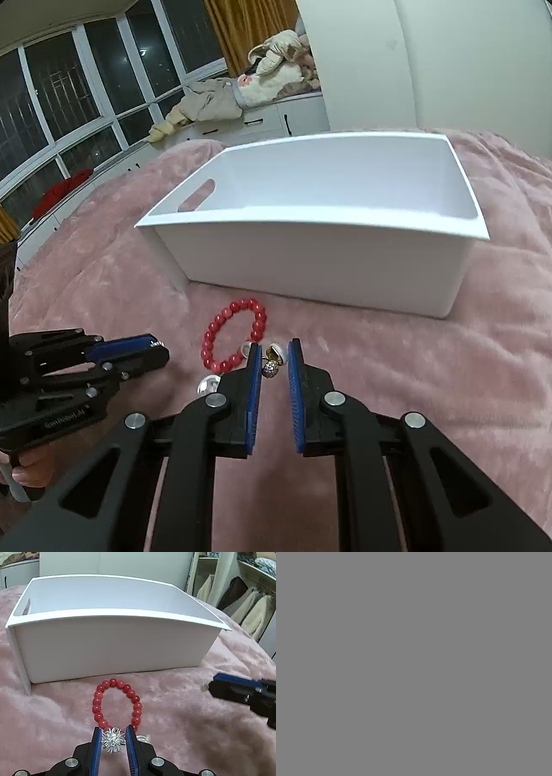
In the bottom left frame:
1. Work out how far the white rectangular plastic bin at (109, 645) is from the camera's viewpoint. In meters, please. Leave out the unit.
0.180
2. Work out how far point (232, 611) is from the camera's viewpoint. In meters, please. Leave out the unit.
1.584
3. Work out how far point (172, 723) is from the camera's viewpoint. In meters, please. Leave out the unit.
0.187
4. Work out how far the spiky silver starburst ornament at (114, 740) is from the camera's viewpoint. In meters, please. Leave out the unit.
0.119
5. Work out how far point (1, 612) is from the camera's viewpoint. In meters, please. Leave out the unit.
0.257
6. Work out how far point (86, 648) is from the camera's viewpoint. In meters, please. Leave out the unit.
0.172
